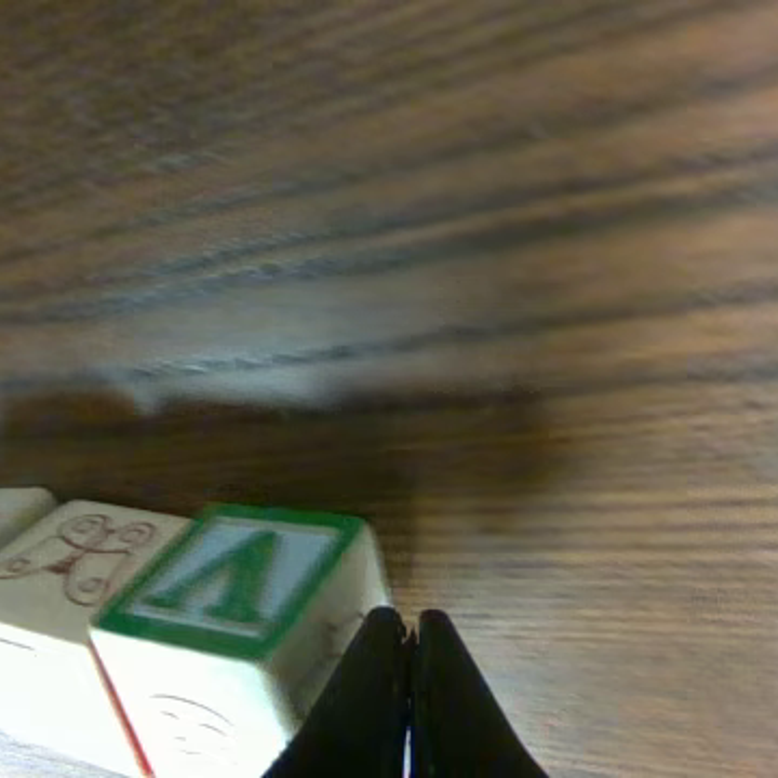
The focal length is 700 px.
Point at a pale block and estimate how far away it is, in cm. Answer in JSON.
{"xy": [225, 634], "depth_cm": 8.6}
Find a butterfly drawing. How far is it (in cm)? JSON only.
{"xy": [87, 552], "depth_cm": 11.2}
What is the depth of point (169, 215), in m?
0.096
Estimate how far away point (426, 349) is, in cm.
9.0
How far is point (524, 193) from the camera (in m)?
0.076
